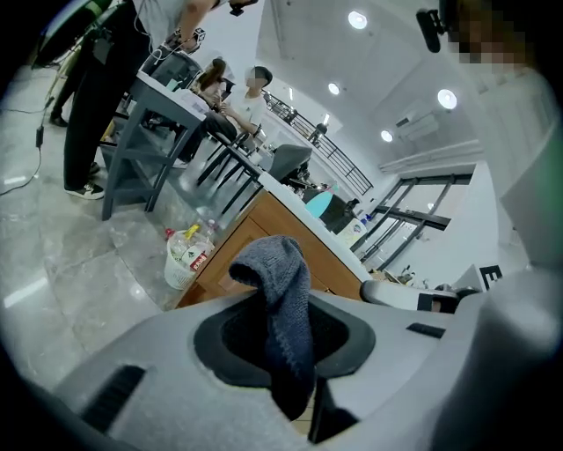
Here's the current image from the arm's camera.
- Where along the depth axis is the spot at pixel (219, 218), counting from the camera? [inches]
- That's 35.3 in.
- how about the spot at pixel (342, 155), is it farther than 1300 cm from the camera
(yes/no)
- no
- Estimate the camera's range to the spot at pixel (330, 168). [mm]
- It's roughly 5536 mm from the lens.
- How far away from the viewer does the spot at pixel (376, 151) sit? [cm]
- Close to 477.3 cm.
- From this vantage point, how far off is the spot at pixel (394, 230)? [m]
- 3.310 m, roughly.
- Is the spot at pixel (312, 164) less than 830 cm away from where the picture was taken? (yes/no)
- yes
